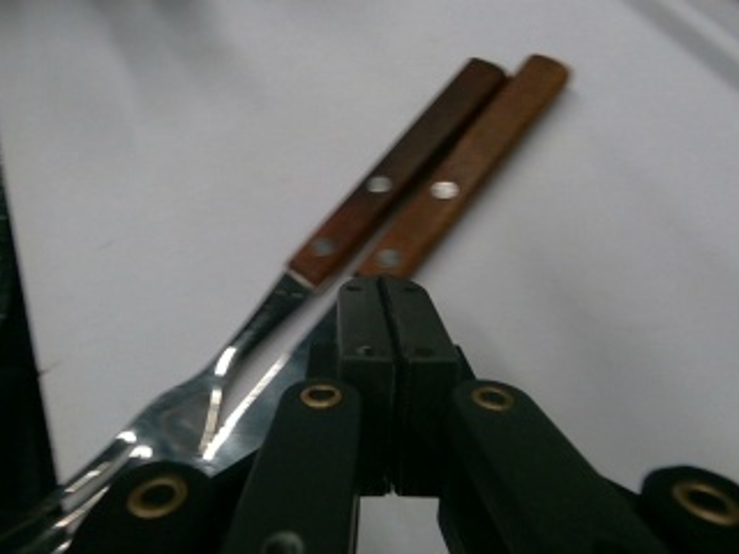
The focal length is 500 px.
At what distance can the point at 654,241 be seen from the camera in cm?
14.7

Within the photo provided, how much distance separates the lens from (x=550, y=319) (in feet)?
0.459

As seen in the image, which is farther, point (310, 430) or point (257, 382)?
point (257, 382)

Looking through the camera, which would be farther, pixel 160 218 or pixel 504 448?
pixel 160 218

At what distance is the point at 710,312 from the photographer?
0.449 ft

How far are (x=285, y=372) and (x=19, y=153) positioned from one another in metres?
0.149

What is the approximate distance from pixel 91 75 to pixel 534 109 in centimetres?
17.9

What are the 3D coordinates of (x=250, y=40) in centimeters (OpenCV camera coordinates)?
(-4.9, -9.8, 20.3)

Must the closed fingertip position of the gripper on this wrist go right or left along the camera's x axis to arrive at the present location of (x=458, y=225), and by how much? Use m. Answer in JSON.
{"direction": "right", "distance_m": 0.027}

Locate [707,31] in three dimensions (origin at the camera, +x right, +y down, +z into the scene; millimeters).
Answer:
(113, -83, 178)

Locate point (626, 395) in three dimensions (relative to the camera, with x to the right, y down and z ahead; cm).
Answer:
(6.3, 3.0, 13.0)

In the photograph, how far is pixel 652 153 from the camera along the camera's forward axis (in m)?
0.159

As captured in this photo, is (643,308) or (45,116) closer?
(643,308)

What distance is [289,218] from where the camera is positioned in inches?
6.41

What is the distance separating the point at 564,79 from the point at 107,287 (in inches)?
6.33

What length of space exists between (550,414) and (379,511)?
4.9 cm

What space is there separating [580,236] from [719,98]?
2.66 inches

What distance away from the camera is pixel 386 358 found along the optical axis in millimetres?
75

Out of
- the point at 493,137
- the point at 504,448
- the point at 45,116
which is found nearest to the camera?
the point at 504,448

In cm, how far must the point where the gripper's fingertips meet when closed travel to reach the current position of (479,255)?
5.2

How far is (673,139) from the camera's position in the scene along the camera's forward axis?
0.161 metres

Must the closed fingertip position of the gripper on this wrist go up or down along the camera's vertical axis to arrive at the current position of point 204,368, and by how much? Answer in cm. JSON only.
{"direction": "down", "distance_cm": 1.9}

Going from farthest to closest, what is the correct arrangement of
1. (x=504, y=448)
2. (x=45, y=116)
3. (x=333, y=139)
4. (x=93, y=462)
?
(x=45, y=116) > (x=333, y=139) > (x=93, y=462) > (x=504, y=448)

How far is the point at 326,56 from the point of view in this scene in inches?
7.63

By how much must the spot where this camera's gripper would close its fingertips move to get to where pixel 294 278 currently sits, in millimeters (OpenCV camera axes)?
(-21, -6, 32)

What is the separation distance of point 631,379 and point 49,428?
16.0 cm

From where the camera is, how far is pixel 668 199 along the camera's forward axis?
0.152 m
